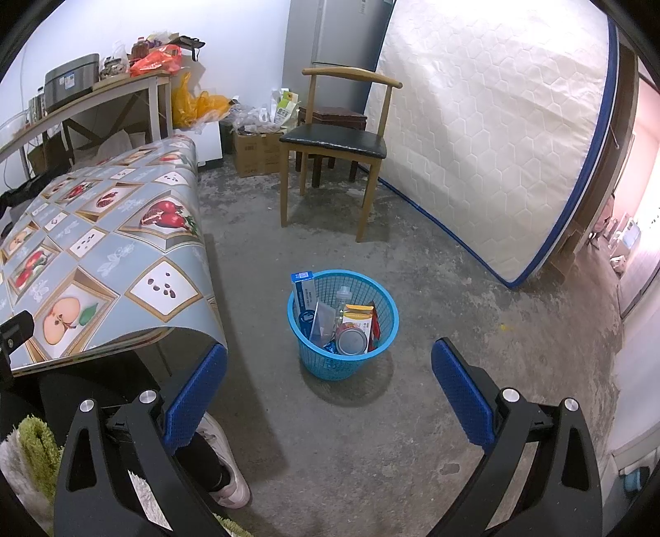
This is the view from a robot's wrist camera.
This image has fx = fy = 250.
[request] Tell me how far into the scene the metal can @ 351,340 sits, measured from the camera.
[reply] 491 mm.
[request] Which one is farther, camera-wise: the mattress @ 498,124 or the shoe @ 218,443?
[reply] The mattress.
[request] the metal can @ 351,340 how wide
[reply] 63 mm.
[request] Report the point-to-point distance between the metal can @ 351,340 and the mattress @ 498,124.
[reply] 1164 mm.
